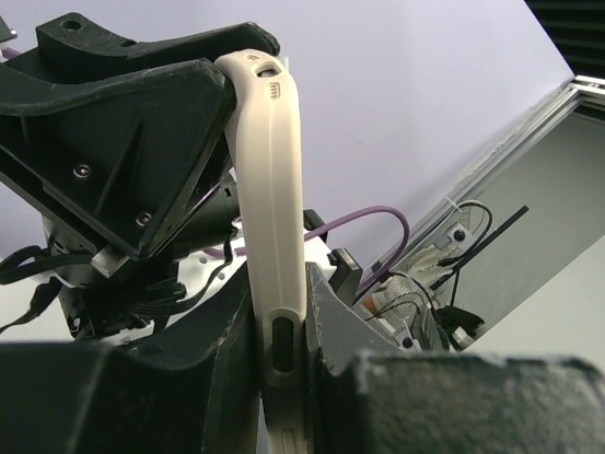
Question: the depth at the surface at [368, 245]? Report lengths in inches. Roughly is fine. Leave out the unit.
Answer: 36

Question: How much more remote from the camera is the surface at [144, 175] than the surface at [470, 359]? Report lengths in inches. Roughly is fine. Leave out the unit.
Answer: 4

Question: depth from camera for the surface at [233, 380]
Report lengths in inches. Roughly is fine. Leave out the unit.
Answer: 3

Question: Along the viewing direction, how far away is the surface at [228, 347]? Report lengths in inches. Roughly is fine. Leave out the unit.
Answer: 3

